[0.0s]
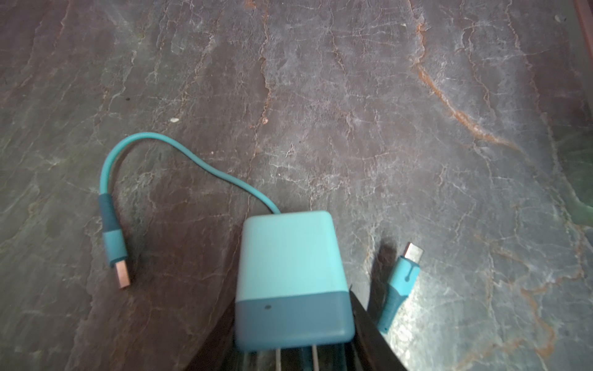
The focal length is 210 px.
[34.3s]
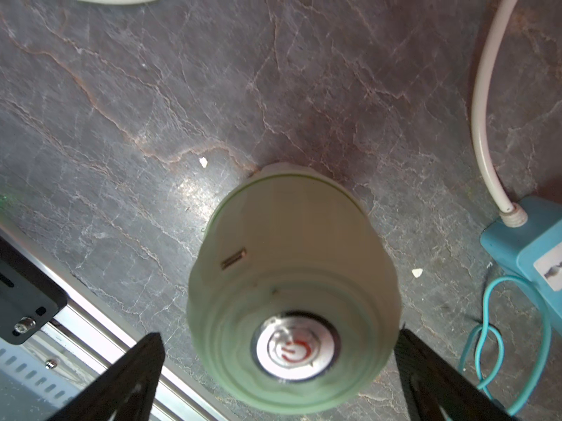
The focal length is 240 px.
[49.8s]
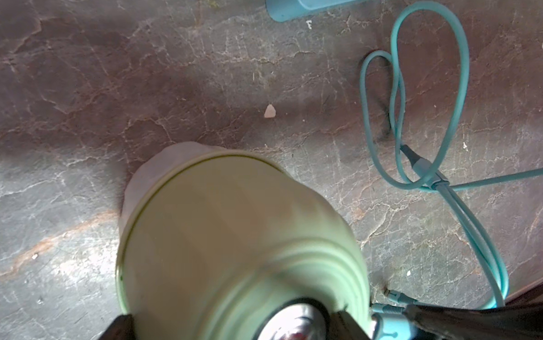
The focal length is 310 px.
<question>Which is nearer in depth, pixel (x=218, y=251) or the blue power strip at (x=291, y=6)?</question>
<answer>Pixel (x=218, y=251).</answer>
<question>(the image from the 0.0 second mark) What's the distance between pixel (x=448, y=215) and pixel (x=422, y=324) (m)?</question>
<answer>Approximately 0.056 m.</answer>
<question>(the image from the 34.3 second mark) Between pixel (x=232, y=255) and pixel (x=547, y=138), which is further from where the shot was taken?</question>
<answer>Pixel (x=547, y=138).</answer>
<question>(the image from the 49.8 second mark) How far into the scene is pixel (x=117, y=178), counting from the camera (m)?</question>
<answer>Approximately 0.162 m.</answer>
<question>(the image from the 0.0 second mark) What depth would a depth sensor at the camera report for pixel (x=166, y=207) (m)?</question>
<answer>Approximately 0.125 m.</answer>
